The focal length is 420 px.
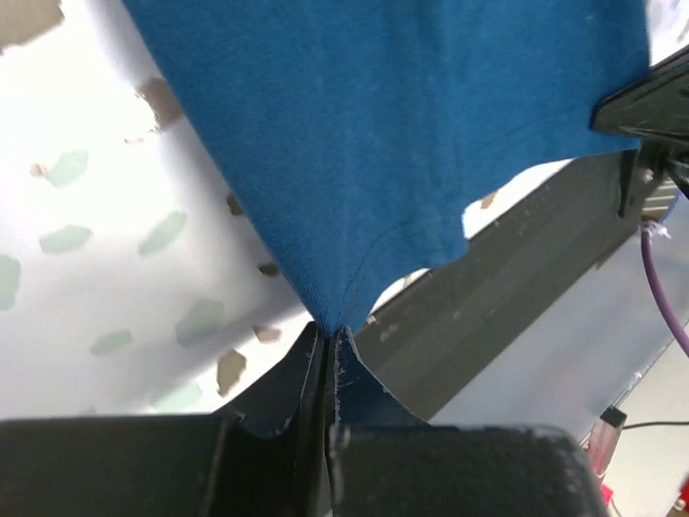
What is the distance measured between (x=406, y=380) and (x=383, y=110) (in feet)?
0.490

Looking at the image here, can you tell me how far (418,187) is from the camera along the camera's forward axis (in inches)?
6.39

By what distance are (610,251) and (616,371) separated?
0.288 metres

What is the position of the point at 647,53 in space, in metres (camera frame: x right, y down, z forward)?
(0.139, -0.098, 0.195)

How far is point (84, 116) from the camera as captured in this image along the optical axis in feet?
0.323

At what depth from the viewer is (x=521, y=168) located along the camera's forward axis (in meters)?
0.201

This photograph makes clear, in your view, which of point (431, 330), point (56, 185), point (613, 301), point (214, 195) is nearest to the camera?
point (56, 185)

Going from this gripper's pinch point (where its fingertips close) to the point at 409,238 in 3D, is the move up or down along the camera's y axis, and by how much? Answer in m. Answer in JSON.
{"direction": "up", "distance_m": 0.034}

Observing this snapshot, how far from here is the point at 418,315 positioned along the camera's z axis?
216mm

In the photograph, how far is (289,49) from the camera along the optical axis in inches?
4.57

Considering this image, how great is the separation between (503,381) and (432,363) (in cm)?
11.1

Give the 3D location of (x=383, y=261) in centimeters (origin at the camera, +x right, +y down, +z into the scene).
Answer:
(1.3, 0.0, 16.6)

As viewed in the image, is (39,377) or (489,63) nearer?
(39,377)

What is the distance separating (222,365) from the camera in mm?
155

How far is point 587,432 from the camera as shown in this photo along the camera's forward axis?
1.981 feet

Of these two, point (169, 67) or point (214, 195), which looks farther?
point (214, 195)

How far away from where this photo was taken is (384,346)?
0.209 metres

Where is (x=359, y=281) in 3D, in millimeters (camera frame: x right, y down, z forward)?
(3, 7, 158)

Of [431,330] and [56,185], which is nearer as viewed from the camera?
[56,185]

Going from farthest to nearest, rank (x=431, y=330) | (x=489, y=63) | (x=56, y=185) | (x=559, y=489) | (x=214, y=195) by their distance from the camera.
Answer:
(x=431, y=330) > (x=489, y=63) > (x=214, y=195) > (x=56, y=185) > (x=559, y=489)

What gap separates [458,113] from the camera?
16.4 centimetres

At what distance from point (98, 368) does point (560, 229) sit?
26.9 cm

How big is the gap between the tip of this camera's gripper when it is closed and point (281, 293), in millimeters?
24

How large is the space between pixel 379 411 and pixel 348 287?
0.081 metres

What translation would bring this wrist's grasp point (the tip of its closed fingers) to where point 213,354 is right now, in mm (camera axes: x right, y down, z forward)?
(-41, 9, 2)

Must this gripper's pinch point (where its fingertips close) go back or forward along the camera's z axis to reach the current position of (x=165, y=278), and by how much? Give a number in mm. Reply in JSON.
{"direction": "back", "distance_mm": 21}
